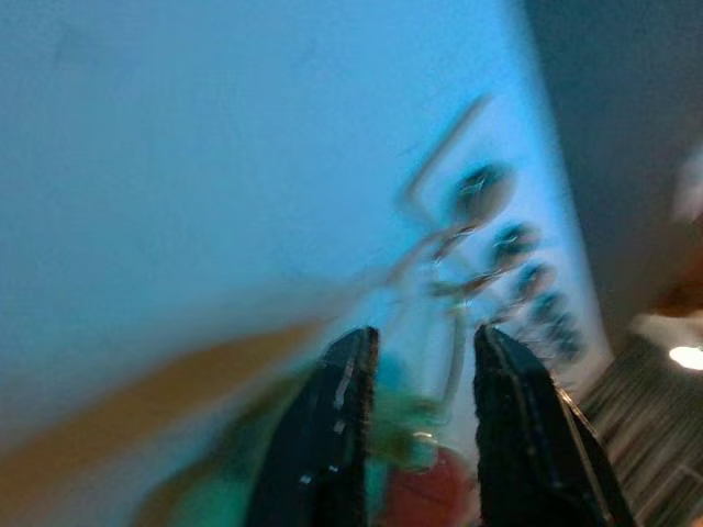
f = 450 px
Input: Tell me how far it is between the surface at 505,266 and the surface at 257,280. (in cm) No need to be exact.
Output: Around 11 cm.
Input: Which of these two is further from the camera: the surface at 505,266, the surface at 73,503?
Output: The surface at 505,266.
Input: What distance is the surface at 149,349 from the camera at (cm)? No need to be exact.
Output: Around 9 cm.
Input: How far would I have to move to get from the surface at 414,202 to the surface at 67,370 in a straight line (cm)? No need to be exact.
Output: Around 9 cm.
